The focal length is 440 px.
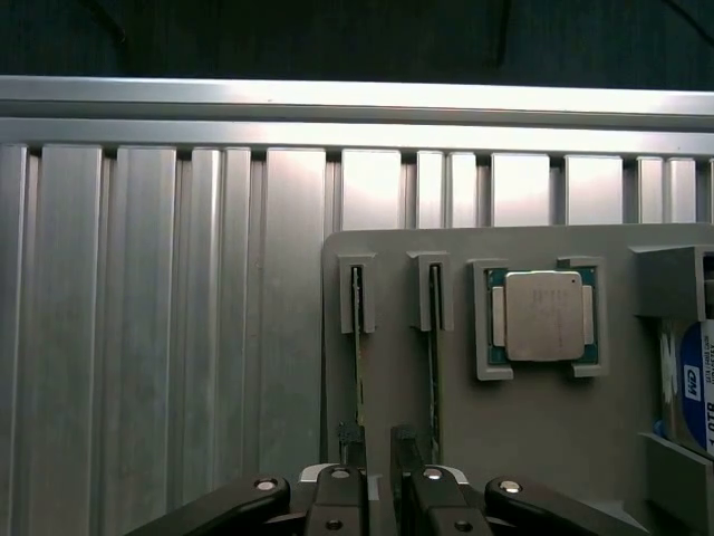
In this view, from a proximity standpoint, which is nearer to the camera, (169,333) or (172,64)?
(169,333)

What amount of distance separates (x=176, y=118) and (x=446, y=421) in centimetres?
21.2

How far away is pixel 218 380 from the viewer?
228mm

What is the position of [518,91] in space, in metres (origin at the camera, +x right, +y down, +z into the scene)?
(0.088, -0.098, 0.236)

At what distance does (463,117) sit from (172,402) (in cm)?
21.5

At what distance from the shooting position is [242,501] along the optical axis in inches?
3.65

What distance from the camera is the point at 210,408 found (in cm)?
22.7

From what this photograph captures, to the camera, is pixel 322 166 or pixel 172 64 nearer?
pixel 322 166

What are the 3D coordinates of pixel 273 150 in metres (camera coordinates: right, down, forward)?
(-0.044, -0.066, 0.234)

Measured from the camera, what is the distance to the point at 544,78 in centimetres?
114.3

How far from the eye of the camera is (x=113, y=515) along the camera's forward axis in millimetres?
223

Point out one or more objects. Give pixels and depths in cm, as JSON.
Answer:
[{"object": "grey fixture", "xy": [526, 447], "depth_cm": 22.1}, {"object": "square silver CPU", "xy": [543, 317], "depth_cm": 20.9}]

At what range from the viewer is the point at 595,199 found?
0.234m

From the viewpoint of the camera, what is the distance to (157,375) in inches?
8.93

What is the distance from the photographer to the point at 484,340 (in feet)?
0.696

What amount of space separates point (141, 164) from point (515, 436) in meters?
0.241

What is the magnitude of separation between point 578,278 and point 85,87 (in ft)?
0.893
